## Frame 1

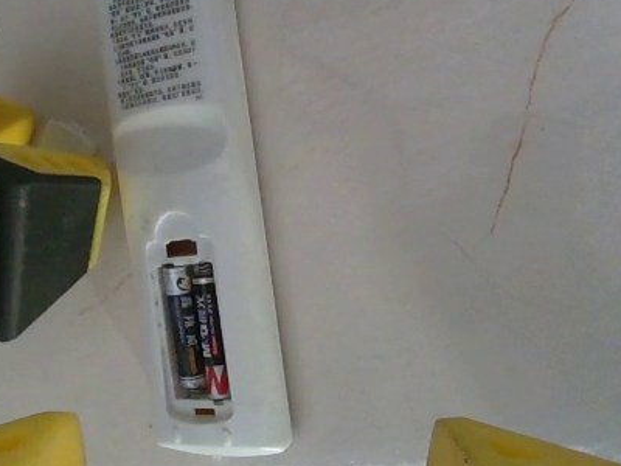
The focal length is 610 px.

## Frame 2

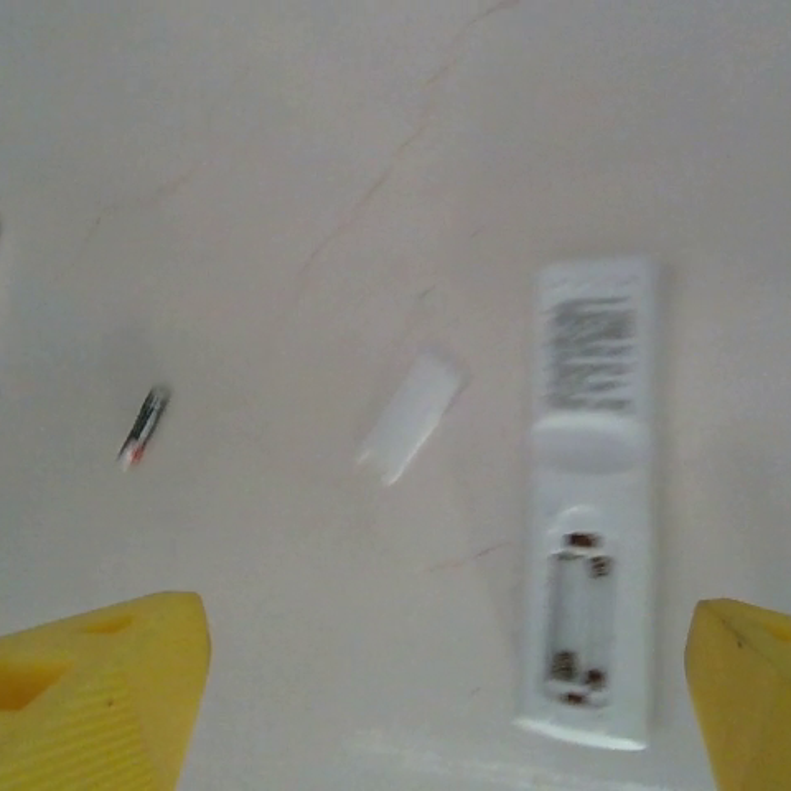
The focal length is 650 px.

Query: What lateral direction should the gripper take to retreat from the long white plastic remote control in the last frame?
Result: Left
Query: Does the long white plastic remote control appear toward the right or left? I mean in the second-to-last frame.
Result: Left
